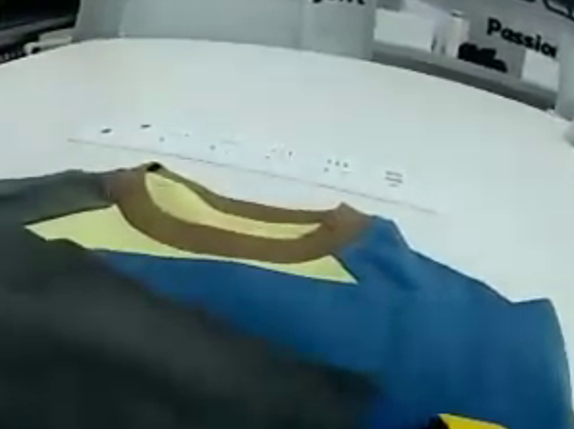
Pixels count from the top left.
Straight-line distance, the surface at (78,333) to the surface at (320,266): 107 mm.
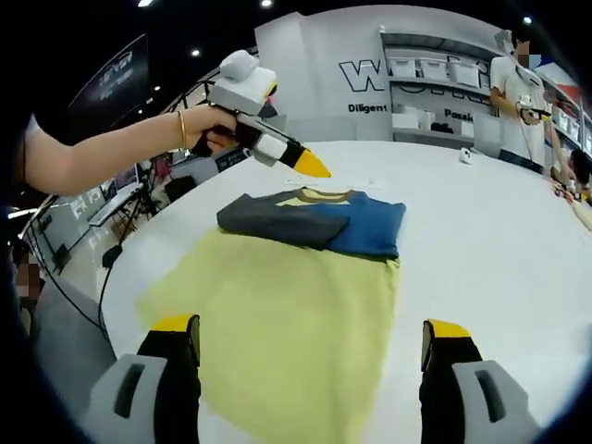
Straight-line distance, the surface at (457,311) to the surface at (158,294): 427 mm.
